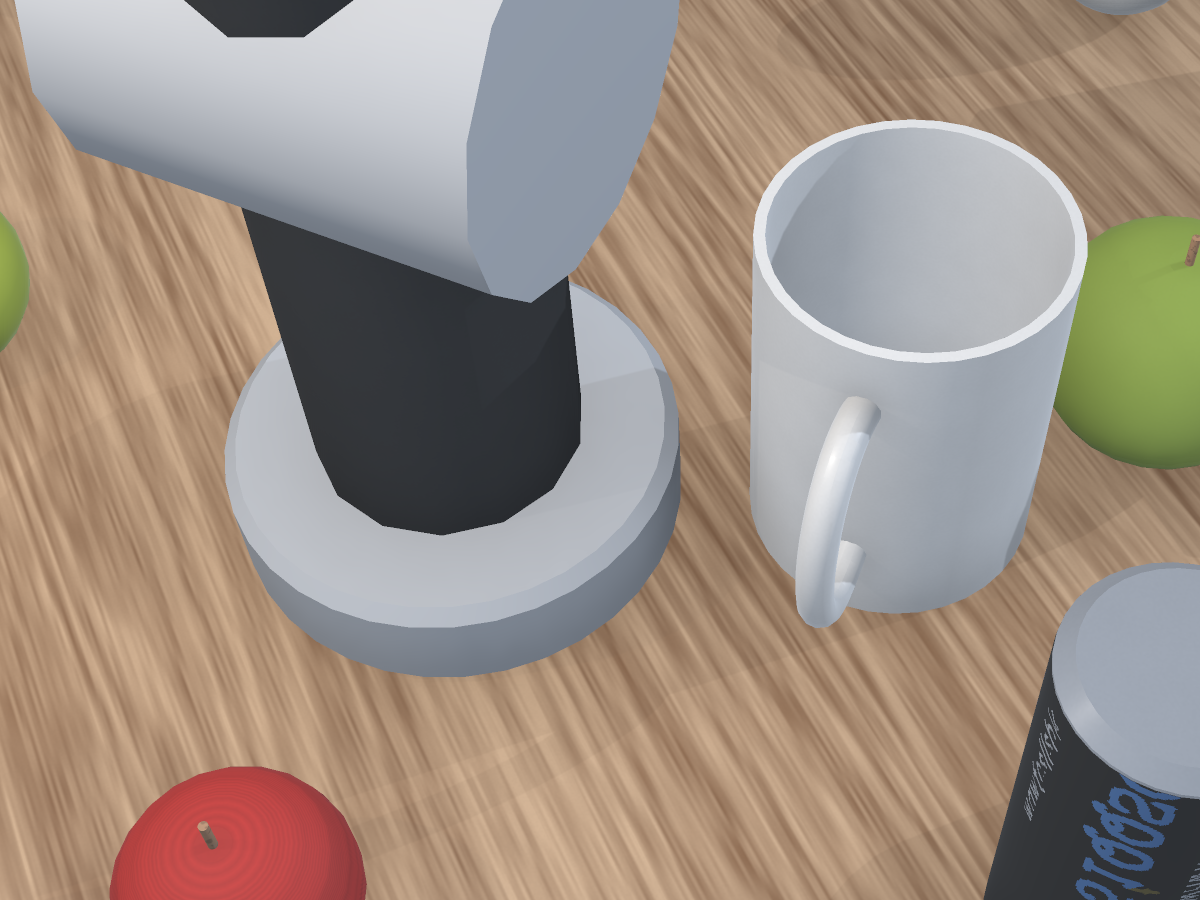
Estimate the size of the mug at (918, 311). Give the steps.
Physical size: about 13.9 cm
Edges: (915, 611), (921, 120)
Apparent size = sqrt((921 - 915)^2 + (611 - 120)^2) = 491 px
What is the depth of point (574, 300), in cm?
55.5
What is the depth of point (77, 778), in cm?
50.8
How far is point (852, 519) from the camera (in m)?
0.491
